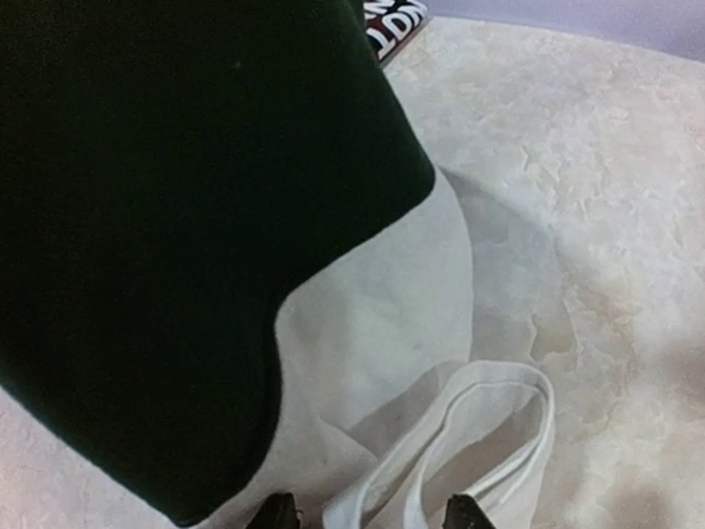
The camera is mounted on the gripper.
<question>Estimate how far from the lens the point at (x=585, y=121) is. Give it in meters. Reply in plain English.</question>
<answer>In this image, the depth of the point at (x=585, y=121) is roughly 0.351 metres.</answer>
<question>If you measured from the camera, would the point at (x=680, y=22) or the point at (x=647, y=375) be closer? Reply in plain English.</question>
<answer>Depth-wise, of the point at (x=680, y=22) and the point at (x=647, y=375), the nearer is the point at (x=647, y=375).</answer>
<question>nearer the camera? the point at (x=665, y=486) or the point at (x=627, y=181)
Reply in plain English.</question>
<answer>Out of the point at (x=665, y=486) and the point at (x=627, y=181), closest to the camera is the point at (x=665, y=486).</answer>
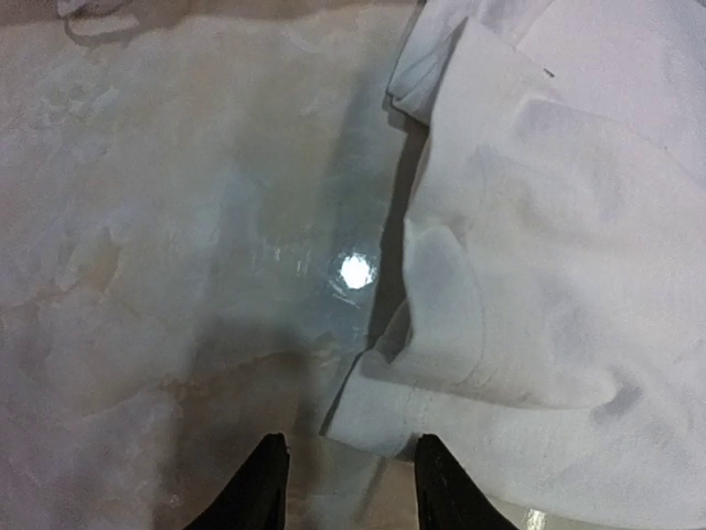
<question>Estimate how far from the lens the point at (x=669, y=242) is. Give it in meters. Reply in plain English.</question>
<answer>In this image, the depth of the point at (x=669, y=242) is roughly 0.128 metres.</answer>
<question>nearer the camera? the point at (x=196, y=449) or the point at (x=659, y=113)
Reply in plain English.</question>
<answer>Out of the point at (x=196, y=449) and the point at (x=659, y=113), closest to the camera is the point at (x=196, y=449).</answer>
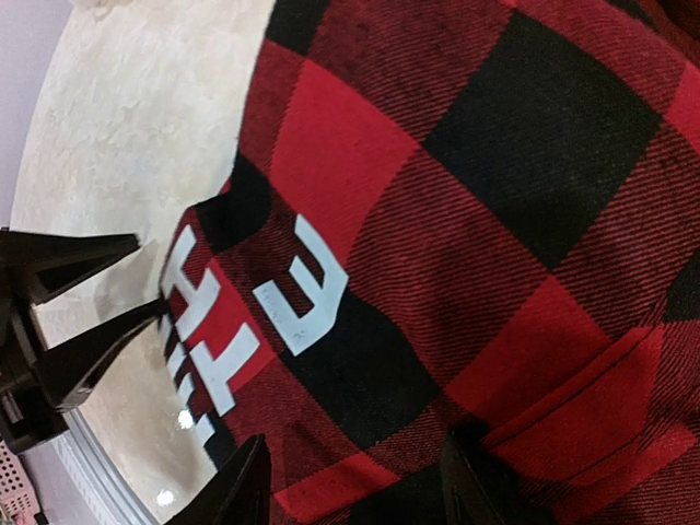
<question>Estimate how far from the lens the point at (x=337, y=78) is. Give it in meters. Reply in plain English.</question>
<answer>In this image, the depth of the point at (x=337, y=78) is roughly 0.084 metres.</answer>
<question>nearer the camera? the point at (x=277, y=48) or the point at (x=240, y=364)
Reply in plain English.</question>
<answer>Out of the point at (x=277, y=48) and the point at (x=240, y=364), closest to the camera is the point at (x=277, y=48).</answer>
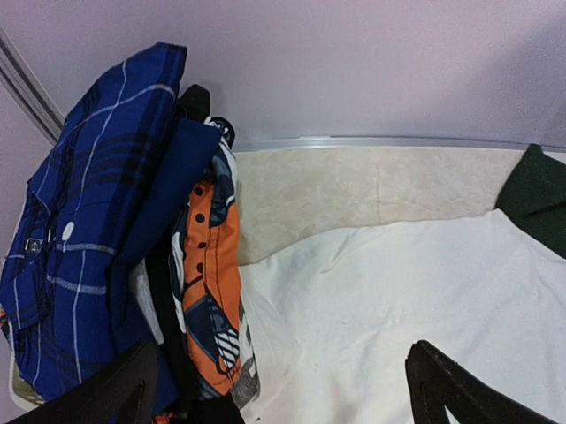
<question>Estimate how far from the lens the point at (x=416, y=350) is. Give it in meters. Reply in plain English.</question>
<answer>In this image, the depth of the point at (x=416, y=350) is roughly 0.088 metres.</answer>
<question>nearer the camera? the point at (x=229, y=170) or the point at (x=217, y=378)
Reply in plain English.</question>
<answer>Out of the point at (x=229, y=170) and the point at (x=217, y=378), closest to the camera is the point at (x=217, y=378).</answer>
